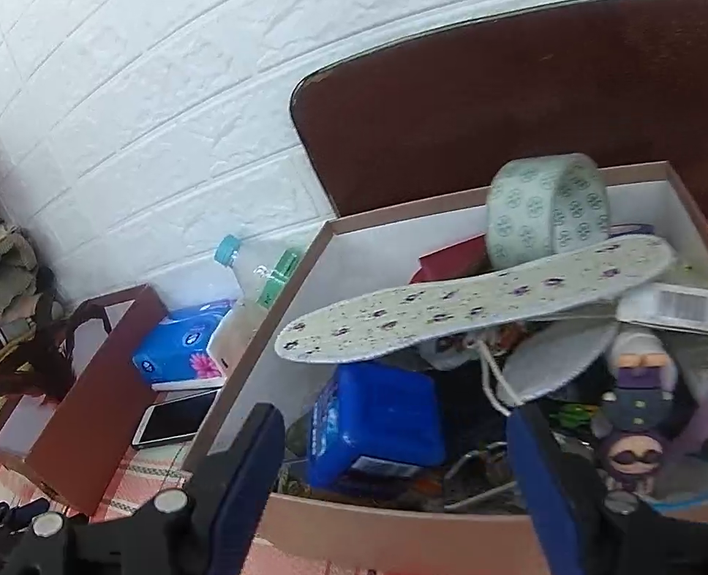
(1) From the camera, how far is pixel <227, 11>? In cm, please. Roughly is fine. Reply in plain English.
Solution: As far as I can tell, pixel <227, 11> is 30 centimeters from the camera.
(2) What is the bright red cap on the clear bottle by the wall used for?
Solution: The cap on that clear bottle is blue-green, not red, and it closes the bottle.
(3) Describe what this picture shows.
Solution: An open box full of odds and ends, including a patterned insole, a roll of tape and a blue container, sits near a white brick-patterned wall with a phone, a tissue pack and a bottle beside it.
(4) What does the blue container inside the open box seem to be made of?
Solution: Plastic
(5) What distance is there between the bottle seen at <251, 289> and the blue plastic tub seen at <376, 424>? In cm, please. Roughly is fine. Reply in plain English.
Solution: The segment joining the bottle seen at <251, 289> and the blue plastic tub seen at <376, 424> has a length of 25 centimeters.
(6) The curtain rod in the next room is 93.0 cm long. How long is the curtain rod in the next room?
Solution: 93.0 cm
